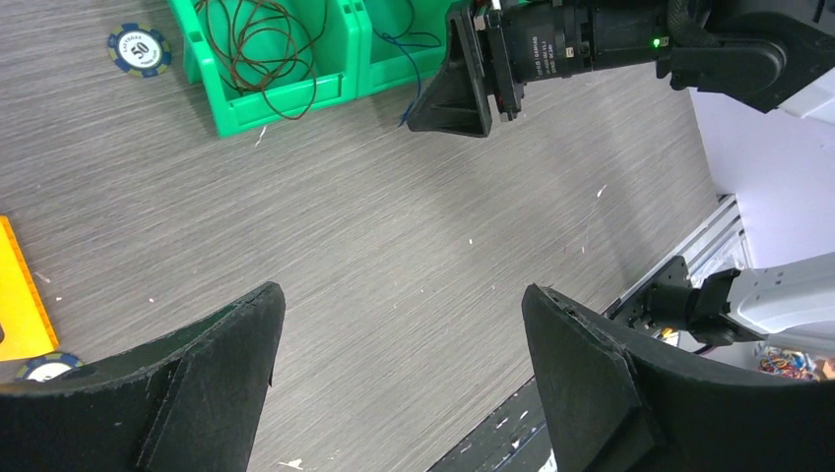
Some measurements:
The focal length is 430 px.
**which way should the gripper go, right or left, to give the green plastic divided bin at (241, 113) more room?
1: right
2: left**
1

**Right or left — which way should the gripper go to line up with the blue-and-white poker chip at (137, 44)?
1: left
2: right**
1

